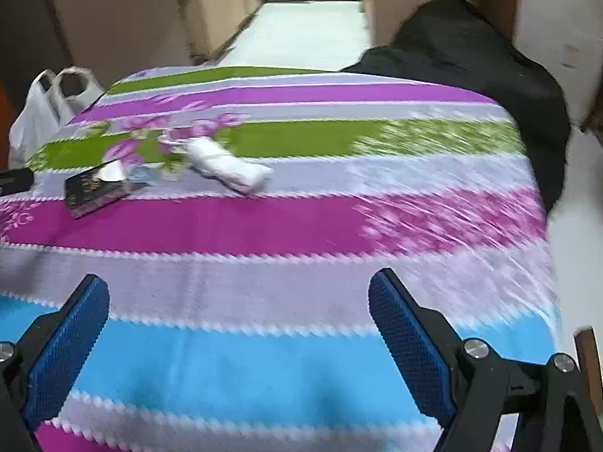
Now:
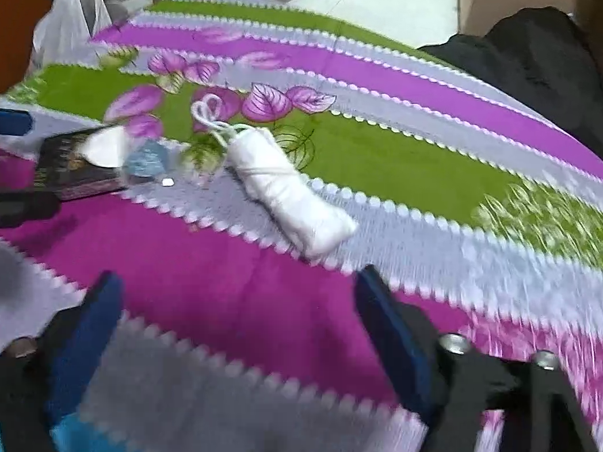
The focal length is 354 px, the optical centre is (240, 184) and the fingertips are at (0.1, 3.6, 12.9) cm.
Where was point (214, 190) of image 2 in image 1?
[184, 180]
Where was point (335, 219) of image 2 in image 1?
[257, 168]
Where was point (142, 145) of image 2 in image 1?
[133, 168]
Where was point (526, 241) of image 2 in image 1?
[397, 152]
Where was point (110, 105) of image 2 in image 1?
[103, 156]
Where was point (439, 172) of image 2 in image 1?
[326, 133]
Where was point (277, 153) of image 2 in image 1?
[217, 146]
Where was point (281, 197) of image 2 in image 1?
[223, 167]
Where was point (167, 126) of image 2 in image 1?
[145, 157]
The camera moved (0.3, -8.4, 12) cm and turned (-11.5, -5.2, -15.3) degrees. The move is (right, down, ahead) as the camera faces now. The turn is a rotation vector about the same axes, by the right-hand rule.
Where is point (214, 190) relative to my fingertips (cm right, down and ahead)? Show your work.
Same point in image 1: (184, 180)
Lens distortion: small
Corrected for the turn = (184, 180) rotated by (11.5, 5.2, 15.3) degrees = (228, 98)
Shift in y = 98 - 190 = -92 px
Pixels from centre = 98 - 184 = -86 px
Depth = (focal length * move down - pixels from centre * move ahead) / shift = (354 * (-8.4) - (-86) * 12) / (-92) = (-2973.6 - (-1032)) / (-92) = -1941.6 / (-92) = 21.1 cm
Right of the camera = (x - centre x) * depth / focal length = (214 - 240) * 21.1 / 354 = -1.5 cm
Down from the camera = (y - centre y) * depth / focal length = (190 - 184) * 21.1 / 354 = 0.4 cm
From the fingertips = (right, down, depth) - fingertips = (-1.5, 0.4, 21.1) - (0.1, 3.6, 12.9) = (-1.6, -3.2, 8.2) cm
Between the fingers? no
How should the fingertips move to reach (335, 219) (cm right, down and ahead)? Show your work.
Same point in image 1: (257, 168)
Lens distortion: small
Corrected for the turn = (257, 168) rotated by (11.5, 5.2, 15.3) degrees = (304, 105)
Shift in y = 105 - 219 = -114 px
Pixels from centre = 105 - 184 = -79 px
Depth = (focal length * move down - pixels from centre * move ahead) / shift = (354 * (-8.4) - (-79) * 12) / (-114) = (-2973.6 - (-948)) / (-114) = -2025.6 / (-114) = 17.8 cm
Right of the camera ≈ 4.9 cm
Down from the camera ≈ 1.8 cm
From the fingertips = (right, down, depth) - fingertips = (4.9, 1.8, 17.8) - (0.1, 3.6, 12.9) = (4.8, -1.8, 4.9) cm
Between the fingers? no
